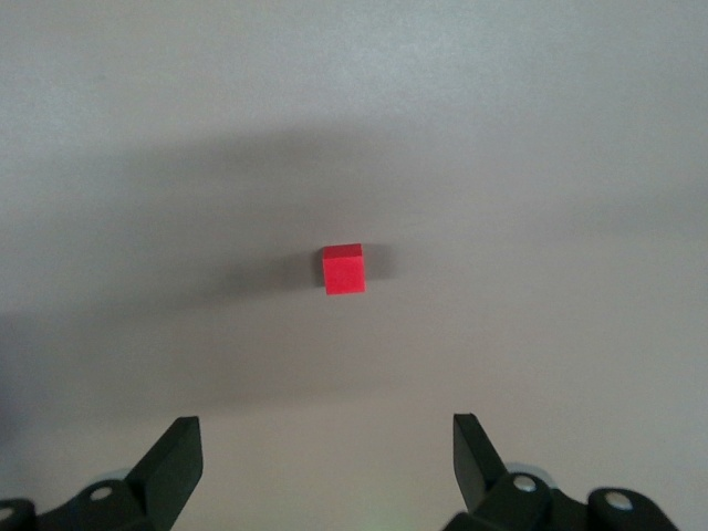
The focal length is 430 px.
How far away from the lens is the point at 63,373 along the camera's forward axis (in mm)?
438

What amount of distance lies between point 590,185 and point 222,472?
1.627 ft

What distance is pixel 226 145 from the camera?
36.4cm

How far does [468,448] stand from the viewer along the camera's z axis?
5.02 inches

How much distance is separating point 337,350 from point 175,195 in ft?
0.706

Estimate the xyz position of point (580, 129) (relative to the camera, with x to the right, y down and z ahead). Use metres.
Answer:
(0.195, -0.120, 0.370)

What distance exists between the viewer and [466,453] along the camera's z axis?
133 millimetres

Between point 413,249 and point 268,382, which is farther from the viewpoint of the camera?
point 268,382

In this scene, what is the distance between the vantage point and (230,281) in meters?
0.410

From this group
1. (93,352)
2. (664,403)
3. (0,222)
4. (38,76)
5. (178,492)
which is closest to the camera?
(178,492)

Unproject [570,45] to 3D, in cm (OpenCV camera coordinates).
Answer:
(17.4, -18.1, 34.5)

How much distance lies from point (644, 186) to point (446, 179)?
0.608 feet

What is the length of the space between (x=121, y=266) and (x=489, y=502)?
0.395 metres

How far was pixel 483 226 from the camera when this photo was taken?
0.398m

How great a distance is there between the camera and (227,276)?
408 mm

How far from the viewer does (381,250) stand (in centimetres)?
40.4

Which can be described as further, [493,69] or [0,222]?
[0,222]

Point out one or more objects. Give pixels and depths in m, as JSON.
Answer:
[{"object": "red cube", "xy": [342, 270], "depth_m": 0.374}]
